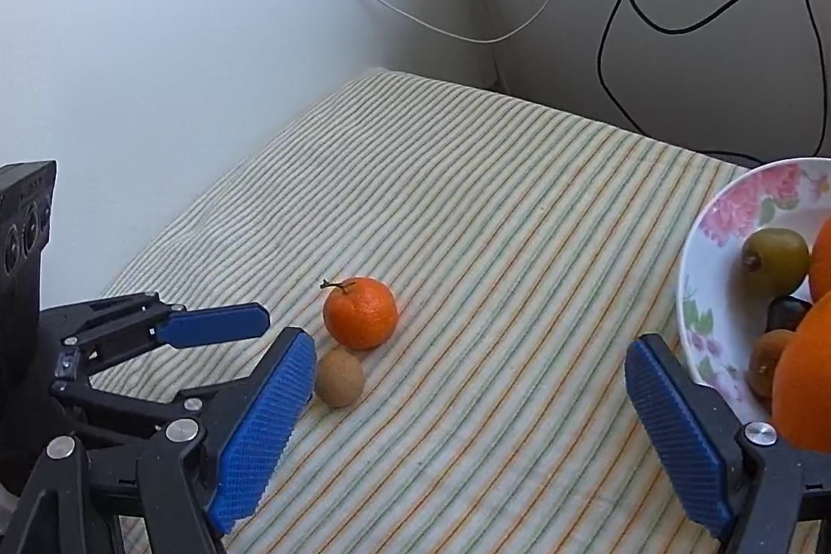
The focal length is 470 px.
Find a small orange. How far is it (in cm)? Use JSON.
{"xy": [360, 314], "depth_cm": 21.6}
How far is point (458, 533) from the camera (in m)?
0.150
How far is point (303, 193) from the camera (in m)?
0.336
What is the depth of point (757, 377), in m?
0.142
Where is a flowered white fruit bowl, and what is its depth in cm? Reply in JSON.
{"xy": [796, 195], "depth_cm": 19.6}
